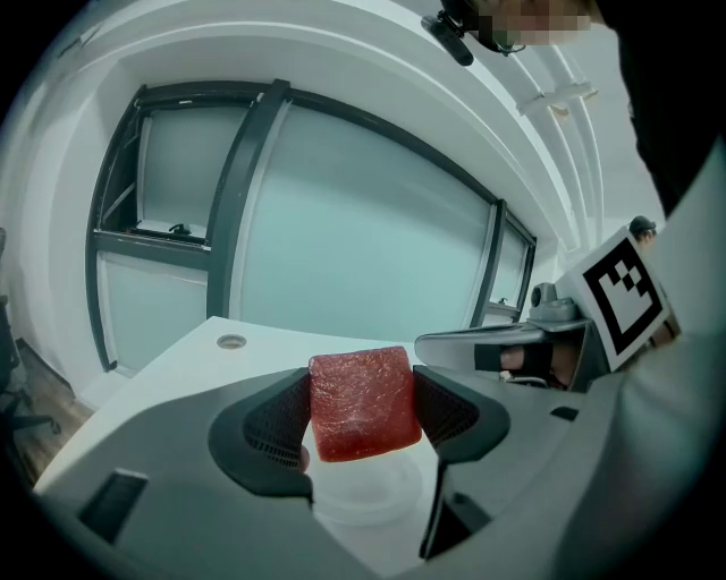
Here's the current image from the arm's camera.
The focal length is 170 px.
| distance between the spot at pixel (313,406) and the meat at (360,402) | 1.0 inches |
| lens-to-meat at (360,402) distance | 3.2 inches |
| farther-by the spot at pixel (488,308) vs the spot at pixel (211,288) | 27.2 inches |
